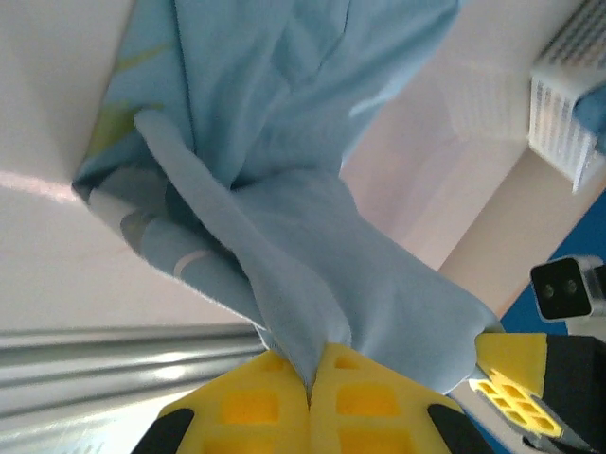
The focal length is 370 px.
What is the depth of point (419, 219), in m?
0.513
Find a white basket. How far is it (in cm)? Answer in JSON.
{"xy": [571, 66], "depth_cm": 43.6}
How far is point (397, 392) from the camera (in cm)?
6.8
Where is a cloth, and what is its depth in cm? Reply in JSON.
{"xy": [239, 103], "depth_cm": 21.4}
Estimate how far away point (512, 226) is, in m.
0.694
